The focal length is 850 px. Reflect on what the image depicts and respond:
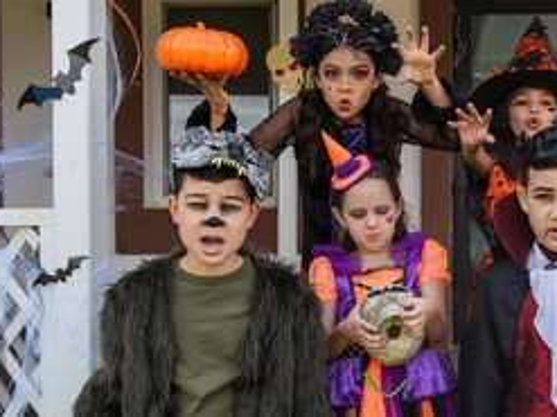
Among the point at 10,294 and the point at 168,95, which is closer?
the point at 10,294

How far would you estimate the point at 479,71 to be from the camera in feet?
17.3

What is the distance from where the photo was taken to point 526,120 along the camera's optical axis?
2.80 metres

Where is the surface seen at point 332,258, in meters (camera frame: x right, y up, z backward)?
(0.16, -0.15, -2.56)

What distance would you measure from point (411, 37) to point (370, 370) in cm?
100

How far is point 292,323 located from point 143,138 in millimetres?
3227

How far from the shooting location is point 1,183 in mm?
4910

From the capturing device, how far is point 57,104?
3.00 m

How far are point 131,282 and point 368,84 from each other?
98 cm

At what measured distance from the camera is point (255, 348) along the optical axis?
2225mm

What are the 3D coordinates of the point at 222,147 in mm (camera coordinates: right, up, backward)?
(-144, 159, -2264)

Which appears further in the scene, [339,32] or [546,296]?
[339,32]

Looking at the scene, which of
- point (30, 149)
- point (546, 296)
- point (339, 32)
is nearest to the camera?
point (546, 296)

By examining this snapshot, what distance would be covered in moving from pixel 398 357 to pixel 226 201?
62 cm

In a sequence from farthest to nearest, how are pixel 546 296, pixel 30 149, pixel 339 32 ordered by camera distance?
pixel 30 149, pixel 339 32, pixel 546 296

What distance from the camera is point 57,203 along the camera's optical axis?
3020mm

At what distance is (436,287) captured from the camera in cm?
242

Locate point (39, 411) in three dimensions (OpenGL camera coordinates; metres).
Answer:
(-0.83, -0.71, -3.11)

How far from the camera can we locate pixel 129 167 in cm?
535

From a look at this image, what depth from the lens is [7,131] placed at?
5.48 m

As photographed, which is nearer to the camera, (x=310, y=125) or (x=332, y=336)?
(x=332, y=336)

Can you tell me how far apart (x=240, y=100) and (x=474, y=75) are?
1.48m

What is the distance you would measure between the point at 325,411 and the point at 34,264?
1.31 meters
